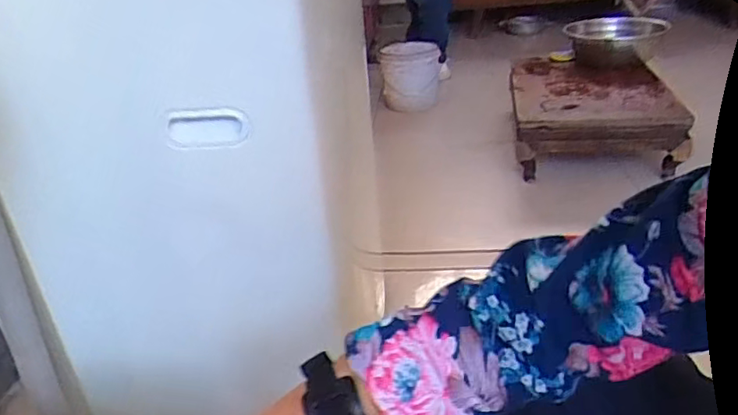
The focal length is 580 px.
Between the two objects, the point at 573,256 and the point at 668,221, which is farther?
the point at 573,256

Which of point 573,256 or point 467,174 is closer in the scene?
point 573,256

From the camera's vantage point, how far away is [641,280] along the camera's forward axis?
28.6cm

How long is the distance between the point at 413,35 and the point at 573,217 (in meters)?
1.51

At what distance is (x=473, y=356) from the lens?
0.34 metres

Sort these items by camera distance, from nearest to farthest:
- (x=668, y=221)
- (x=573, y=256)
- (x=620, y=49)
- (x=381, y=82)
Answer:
(x=668, y=221)
(x=573, y=256)
(x=620, y=49)
(x=381, y=82)

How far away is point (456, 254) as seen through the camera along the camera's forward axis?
1378 millimetres

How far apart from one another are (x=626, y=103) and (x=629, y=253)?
1493 millimetres

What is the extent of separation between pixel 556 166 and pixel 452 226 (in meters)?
0.57

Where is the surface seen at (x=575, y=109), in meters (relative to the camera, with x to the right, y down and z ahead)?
(0.584, -0.277, 1.645)

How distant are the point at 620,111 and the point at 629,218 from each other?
1.42 m

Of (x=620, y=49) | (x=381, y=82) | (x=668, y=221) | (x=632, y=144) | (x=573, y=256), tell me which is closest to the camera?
(x=668, y=221)

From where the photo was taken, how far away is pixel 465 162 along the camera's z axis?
2000mm

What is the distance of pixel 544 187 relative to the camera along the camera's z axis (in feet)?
5.41

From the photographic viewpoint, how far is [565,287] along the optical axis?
0.31 meters

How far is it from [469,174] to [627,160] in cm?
55.1

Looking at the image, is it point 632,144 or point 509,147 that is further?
point 509,147

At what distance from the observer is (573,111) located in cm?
164.4

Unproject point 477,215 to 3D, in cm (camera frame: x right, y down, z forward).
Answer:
(38.3, 2.9, 205.9)

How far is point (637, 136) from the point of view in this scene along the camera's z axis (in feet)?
5.11

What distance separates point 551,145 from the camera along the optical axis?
1605mm

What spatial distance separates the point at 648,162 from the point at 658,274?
1.47 m

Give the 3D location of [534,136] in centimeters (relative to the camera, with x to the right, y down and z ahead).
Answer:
(45.8, -19.7, 160.7)
